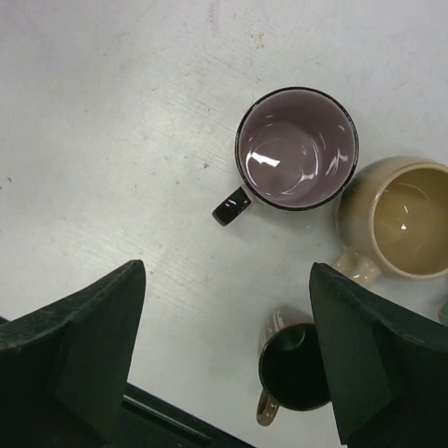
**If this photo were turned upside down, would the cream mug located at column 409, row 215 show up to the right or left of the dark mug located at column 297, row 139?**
left

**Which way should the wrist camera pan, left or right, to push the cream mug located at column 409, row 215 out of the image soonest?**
left

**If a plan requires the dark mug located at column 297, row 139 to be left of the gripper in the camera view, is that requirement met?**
no

